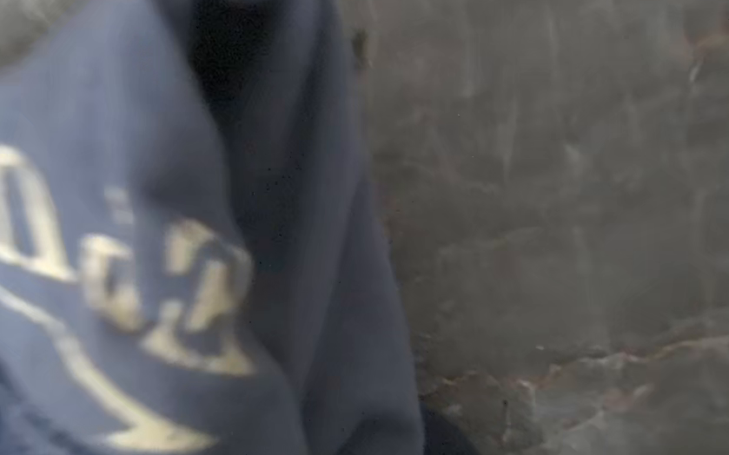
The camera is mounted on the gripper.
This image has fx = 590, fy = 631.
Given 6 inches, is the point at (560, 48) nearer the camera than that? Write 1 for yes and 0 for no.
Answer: 1
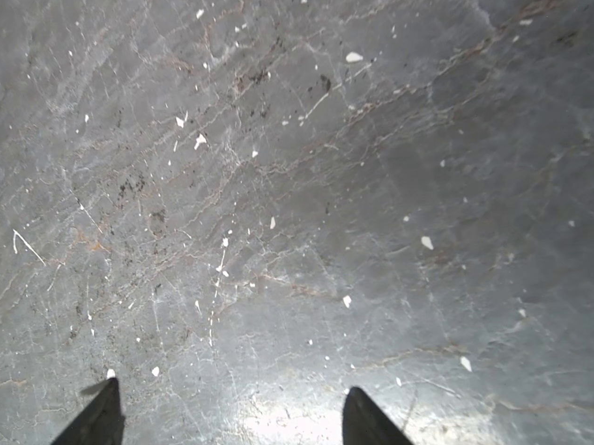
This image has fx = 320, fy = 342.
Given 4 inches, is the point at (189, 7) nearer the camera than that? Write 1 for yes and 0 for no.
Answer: 0
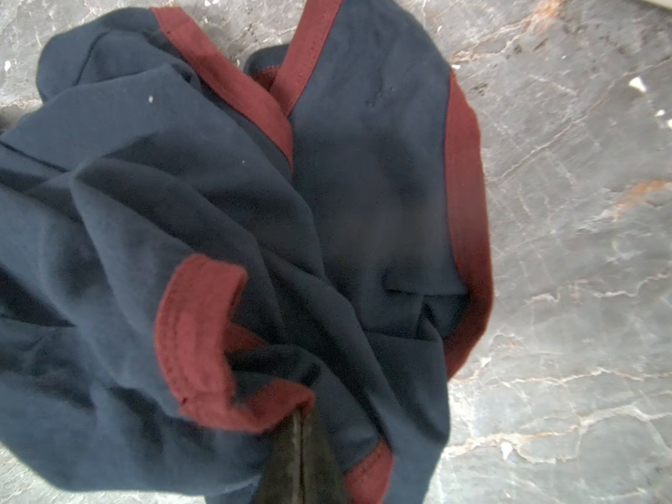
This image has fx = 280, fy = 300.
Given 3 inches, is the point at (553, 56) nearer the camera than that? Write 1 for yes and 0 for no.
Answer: 0
